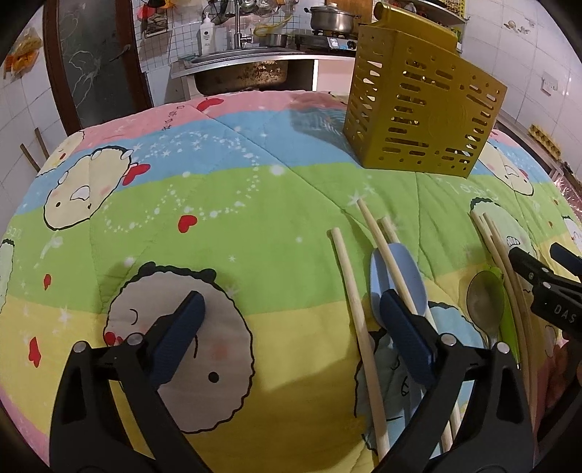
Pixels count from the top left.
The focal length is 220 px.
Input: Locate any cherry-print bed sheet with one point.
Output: The camera can't see the cherry-print bed sheet from here.
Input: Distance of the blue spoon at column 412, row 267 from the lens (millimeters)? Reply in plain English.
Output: From the viewpoint of this photo, the blue spoon at column 412, row 267 is 118 millimetres away.
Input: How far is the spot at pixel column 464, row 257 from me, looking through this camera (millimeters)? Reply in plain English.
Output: The spot at pixel column 464, row 257 has a depth from the camera of 130 millimetres.
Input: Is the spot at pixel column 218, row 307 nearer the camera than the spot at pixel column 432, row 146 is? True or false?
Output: true
